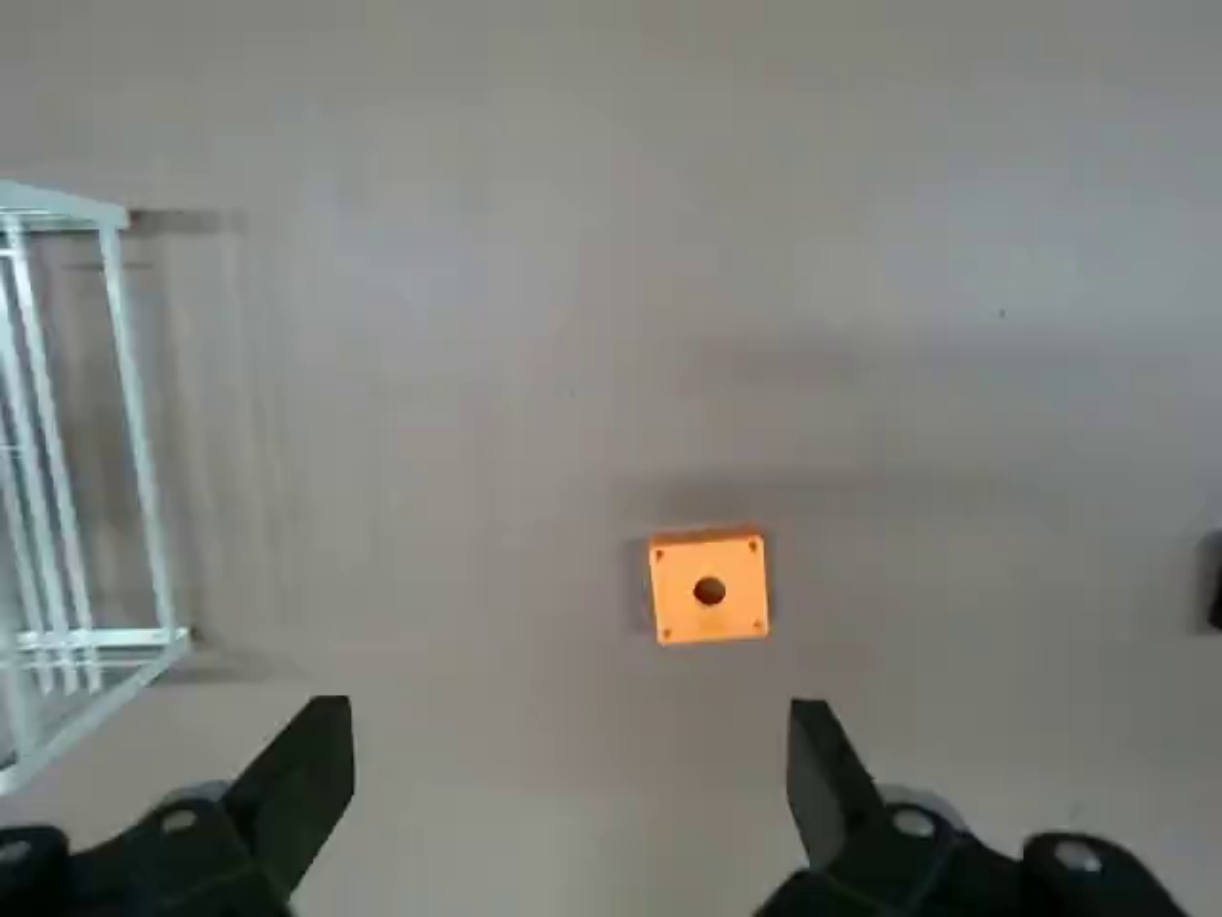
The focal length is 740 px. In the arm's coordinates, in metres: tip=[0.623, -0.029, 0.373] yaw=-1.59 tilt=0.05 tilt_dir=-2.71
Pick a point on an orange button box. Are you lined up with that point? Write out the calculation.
Orange button box: pixel (709, 589)
Going straight down, the gripper lands at: (601, 452)
Error right in the image ≈ 0.075 m
Error up in the image ≈ -0.094 m
Image right, in the arm's axes = (cos(yaw), sin(yaw)) = (cos(-1.59), sin(-1.59)) = (-0.019, -1.000)
Image up, in the arm's axes = (-sin(yaw), cos(yaw)) = (1.000, -0.019)
Move = error right × image right + error up × image up = 0.075 × (-0.019, -1.000) + (-0.094) × (1.000, -0.019) = (-0.095, -0.073) m
Target = tip + move = (0.623, -0.029) + (-0.095, -0.073) = (0.528, -0.102) m
Length of the move = √((-0.095)² + (-0.073)²) = 0.120 m
Lined up (within 0.02 m)? 0.120 ≥ 0.02, so no
